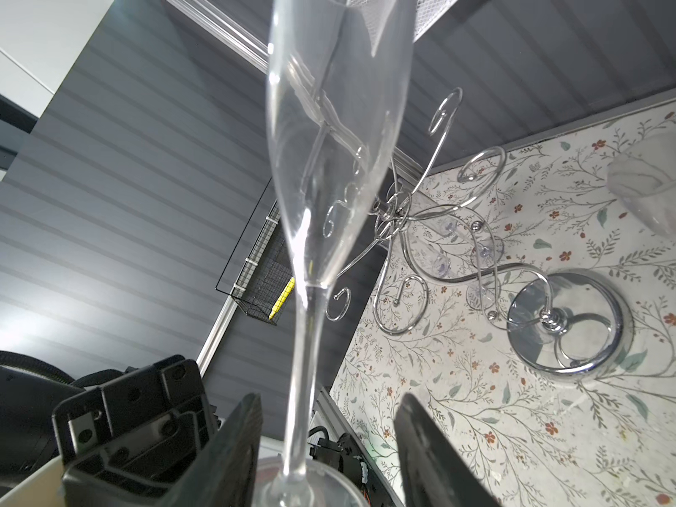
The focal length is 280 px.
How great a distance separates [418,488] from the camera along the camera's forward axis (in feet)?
0.27

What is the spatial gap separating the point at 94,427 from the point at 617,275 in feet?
1.85

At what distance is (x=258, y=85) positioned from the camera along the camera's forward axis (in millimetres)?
799

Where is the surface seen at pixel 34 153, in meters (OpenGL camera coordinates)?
(-0.695, 0.215, -0.620)

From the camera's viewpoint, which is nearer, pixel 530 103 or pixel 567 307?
pixel 567 307

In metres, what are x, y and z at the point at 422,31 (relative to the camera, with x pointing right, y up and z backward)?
(0.116, 0.287, -0.389)

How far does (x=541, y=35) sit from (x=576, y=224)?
0.29 meters

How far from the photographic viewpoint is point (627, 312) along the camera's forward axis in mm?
365

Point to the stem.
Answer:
[303, 351]

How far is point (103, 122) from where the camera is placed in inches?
26.23

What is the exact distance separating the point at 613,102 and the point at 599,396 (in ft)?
1.54

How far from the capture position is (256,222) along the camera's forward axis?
0.81 m

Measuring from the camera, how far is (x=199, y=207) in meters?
0.76

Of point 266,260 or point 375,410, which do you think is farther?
point 266,260

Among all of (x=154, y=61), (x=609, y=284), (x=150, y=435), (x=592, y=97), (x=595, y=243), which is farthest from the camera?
(x=154, y=61)

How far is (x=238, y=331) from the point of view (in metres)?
0.81

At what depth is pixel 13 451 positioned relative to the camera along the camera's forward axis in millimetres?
165

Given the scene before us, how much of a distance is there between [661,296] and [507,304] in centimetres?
18.7
